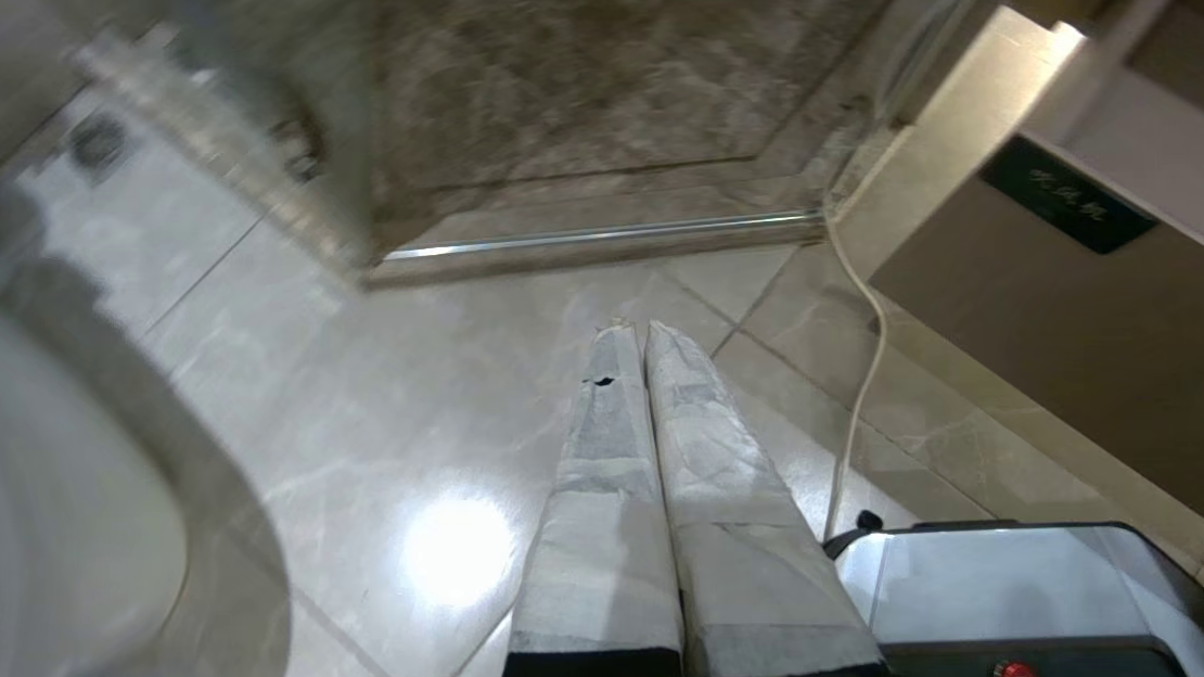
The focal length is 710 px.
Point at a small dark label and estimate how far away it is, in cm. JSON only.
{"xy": [1065, 207], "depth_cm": 45.8}
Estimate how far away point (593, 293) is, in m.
0.916
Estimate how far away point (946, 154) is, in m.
0.962
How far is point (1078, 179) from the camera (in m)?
0.436
